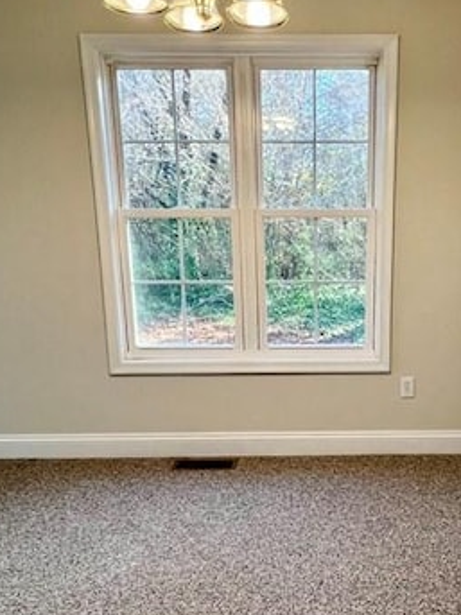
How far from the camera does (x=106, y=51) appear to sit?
3.27m

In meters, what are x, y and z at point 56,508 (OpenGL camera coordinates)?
(-0.79, -0.96, -2.96)

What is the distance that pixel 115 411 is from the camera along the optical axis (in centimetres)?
352

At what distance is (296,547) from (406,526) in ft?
1.66

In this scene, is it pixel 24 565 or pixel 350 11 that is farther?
pixel 350 11

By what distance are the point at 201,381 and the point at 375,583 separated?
62.0 inches

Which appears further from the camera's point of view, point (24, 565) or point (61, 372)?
point (61, 372)

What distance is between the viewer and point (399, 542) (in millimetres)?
2419

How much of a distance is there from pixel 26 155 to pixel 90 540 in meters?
1.91

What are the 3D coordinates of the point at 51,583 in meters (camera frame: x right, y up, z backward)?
(-0.66, -1.06, -2.35)

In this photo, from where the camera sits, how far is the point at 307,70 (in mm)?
3243

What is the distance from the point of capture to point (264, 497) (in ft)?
9.53

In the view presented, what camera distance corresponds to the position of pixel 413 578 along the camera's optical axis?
2.17 m

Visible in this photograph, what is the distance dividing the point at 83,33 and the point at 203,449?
2.17 m

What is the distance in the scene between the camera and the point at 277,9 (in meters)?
1.76

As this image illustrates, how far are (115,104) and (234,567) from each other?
92.9 inches

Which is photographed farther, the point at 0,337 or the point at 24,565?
the point at 0,337

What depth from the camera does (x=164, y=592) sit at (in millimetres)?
2236

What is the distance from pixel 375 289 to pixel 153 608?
1.94 metres

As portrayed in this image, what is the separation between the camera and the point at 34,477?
10.9ft

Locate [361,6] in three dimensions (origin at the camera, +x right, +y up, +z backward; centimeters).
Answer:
(65, 141, -305)
